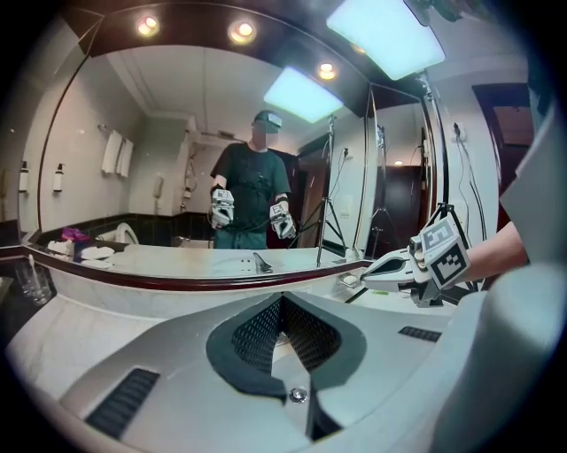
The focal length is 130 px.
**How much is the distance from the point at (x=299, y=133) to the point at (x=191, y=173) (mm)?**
around 1716 mm

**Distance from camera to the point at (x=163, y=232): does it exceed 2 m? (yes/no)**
no

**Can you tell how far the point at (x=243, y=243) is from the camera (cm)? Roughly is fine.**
around 93 cm

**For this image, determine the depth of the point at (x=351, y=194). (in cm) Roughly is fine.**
around 96 cm

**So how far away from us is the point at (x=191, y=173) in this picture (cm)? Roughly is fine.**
around 176 cm

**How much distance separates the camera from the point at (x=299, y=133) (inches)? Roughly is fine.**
around 65 in

